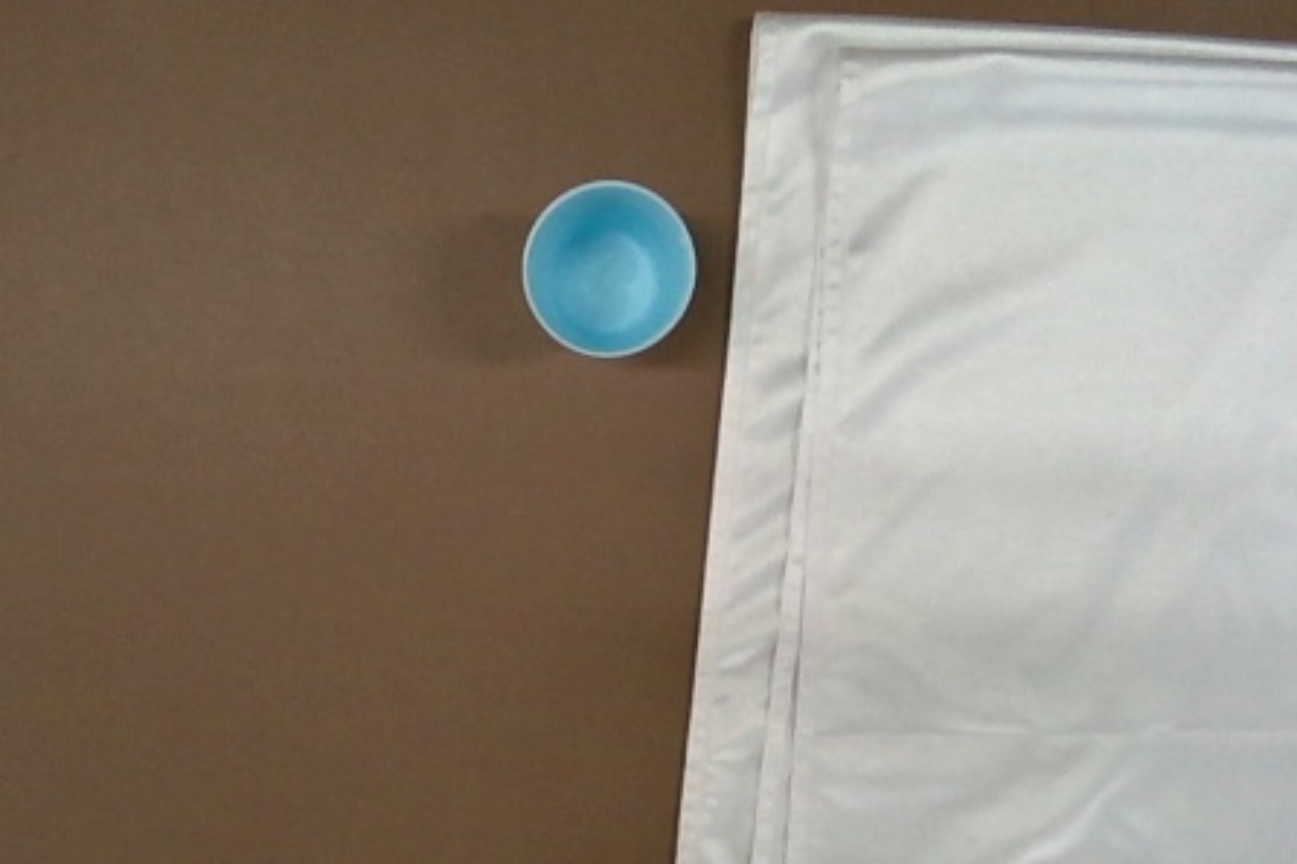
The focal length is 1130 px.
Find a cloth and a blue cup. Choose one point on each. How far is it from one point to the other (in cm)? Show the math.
Cloth: at (1109, 632), depth ~ 60.5 cm
Blue cup: at (612, 266), depth ~ 57.3 cm
Gap across the image ~ 32.9 cm
Depth gap = 60.5 - 57.3 = 3.2 cm
Distance = sqrt(gap across the image**2 + depth gap**2) = sqrt(32.9**2 + 3.2**2) = 33.1 cm
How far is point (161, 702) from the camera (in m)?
0.607
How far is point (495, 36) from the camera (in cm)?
56.4
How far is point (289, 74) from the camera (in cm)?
56.5
